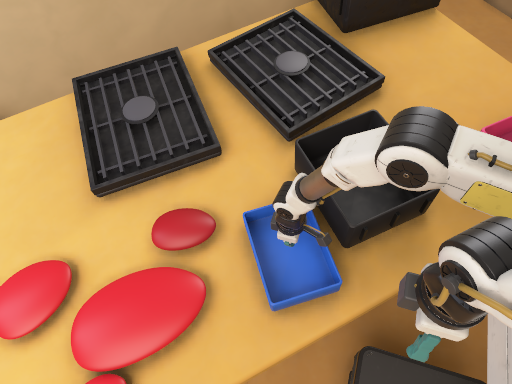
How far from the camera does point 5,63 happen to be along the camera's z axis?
2.00 metres

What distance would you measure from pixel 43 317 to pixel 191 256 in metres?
0.38

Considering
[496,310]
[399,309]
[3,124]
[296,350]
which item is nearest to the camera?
[496,310]

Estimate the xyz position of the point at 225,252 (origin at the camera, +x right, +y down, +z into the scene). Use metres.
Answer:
(-0.082, 0.163, 1.004)

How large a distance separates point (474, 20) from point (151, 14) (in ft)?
7.21

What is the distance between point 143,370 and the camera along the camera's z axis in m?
0.86

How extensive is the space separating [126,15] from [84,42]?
28.3cm

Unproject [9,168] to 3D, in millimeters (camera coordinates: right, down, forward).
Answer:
(-801, -76, 1213)

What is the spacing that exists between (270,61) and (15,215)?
0.96 metres

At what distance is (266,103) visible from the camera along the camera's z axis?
1.25 metres

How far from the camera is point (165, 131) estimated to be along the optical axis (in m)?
1.19

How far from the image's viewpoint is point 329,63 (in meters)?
1.29

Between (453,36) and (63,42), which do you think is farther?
(63,42)

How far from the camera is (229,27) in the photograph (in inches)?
97.45

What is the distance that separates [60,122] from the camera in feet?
4.28

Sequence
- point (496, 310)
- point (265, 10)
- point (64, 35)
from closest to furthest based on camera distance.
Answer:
1. point (496, 310)
2. point (64, 35)
3. point (265, 10)

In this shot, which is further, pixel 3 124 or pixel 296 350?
pixel 3 124

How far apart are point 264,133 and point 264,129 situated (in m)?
0.02

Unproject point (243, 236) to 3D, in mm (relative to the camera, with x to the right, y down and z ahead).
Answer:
(-34, 122, 1025)

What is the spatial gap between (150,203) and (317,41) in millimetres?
838

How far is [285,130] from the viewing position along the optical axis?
1147mm

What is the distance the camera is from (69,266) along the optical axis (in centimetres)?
99.2

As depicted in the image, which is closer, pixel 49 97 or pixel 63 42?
pixel 63 42
